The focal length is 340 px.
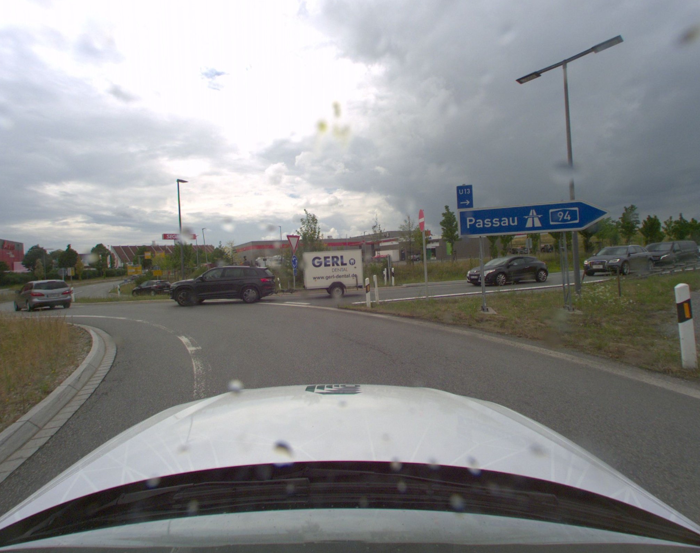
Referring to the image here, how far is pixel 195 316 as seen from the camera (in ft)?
34.9

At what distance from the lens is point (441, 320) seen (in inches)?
328

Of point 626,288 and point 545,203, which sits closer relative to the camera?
point 545,203

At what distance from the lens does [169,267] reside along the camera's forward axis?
5155 centimetres

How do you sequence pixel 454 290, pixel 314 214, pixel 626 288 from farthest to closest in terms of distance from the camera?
pixel 314 214 > pixel 454 290 > pixel 626 288

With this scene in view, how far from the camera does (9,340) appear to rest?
635 cm

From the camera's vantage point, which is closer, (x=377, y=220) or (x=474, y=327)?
(x=474, y=327)

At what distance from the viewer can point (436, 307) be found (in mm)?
10015

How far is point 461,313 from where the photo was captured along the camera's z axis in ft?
29.6

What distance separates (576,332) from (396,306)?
15.6 ft

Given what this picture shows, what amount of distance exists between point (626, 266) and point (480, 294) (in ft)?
38.2

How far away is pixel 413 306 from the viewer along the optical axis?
1067 cm

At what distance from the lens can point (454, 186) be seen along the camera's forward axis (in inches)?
363

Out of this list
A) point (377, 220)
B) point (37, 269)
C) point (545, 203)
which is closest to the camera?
point (545, 203)

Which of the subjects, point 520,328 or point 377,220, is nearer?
point 520,328

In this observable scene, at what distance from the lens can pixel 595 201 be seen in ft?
29.1

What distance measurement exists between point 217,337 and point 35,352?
2987 millimetres

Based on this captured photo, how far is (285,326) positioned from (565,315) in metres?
6.72

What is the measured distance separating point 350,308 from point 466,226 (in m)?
4.34

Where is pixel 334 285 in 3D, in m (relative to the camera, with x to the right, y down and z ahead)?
(-0.71, 0.35, 14.84)

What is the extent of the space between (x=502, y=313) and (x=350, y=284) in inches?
291

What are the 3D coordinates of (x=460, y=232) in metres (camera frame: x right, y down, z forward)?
(2.99, -1.21, 9.38)

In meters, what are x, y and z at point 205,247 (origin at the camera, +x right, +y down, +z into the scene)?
(-22.84, -4.45, 51.24)
